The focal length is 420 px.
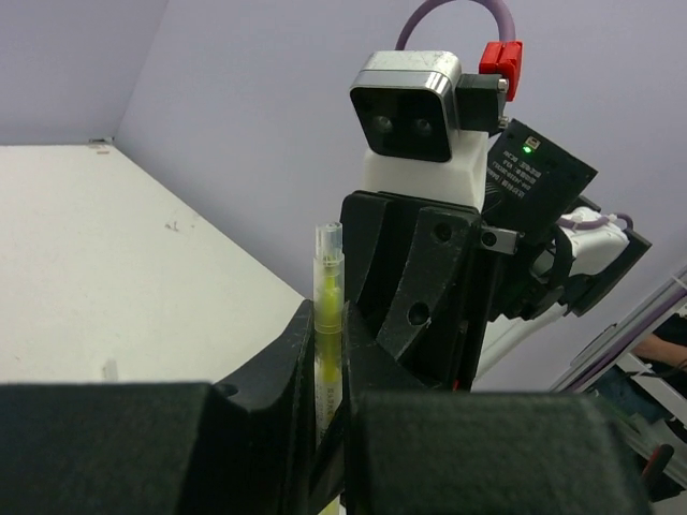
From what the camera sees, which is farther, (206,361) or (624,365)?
(624,365)

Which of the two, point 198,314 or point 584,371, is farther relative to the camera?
point 584,371

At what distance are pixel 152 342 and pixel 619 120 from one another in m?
0.745

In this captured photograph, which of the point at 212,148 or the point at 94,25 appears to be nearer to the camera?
the point at 94,25

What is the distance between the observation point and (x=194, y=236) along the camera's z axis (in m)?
0.777

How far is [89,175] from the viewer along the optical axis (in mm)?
738

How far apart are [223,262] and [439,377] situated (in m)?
0.641

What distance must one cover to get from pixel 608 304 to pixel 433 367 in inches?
25.91

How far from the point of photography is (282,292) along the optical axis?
0.799 meters

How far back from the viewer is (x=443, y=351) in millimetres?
180

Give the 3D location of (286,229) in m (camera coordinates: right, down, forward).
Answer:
(-0.131, -0.064, 0.853)

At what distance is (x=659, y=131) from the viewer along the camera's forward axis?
62.2cm

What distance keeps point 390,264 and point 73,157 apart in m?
0.792

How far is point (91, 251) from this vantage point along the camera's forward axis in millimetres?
595

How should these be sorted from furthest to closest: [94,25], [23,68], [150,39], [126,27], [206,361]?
1. [150,39]
2. [126,27]
3. [94,25]
4. [23,68]
5. [206,361]

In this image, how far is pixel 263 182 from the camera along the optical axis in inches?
33.17

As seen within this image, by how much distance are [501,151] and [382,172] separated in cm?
8.0

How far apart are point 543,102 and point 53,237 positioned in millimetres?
756

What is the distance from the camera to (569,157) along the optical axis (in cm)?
21.5

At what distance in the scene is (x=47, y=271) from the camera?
0.523 meters

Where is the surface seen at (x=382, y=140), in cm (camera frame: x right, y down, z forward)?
(1.4, -5.3, 18.5)

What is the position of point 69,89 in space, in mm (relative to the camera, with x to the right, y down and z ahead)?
(-507, -309, 746)

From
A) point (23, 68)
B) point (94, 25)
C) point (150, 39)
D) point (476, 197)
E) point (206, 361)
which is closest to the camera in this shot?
point (476, 197)
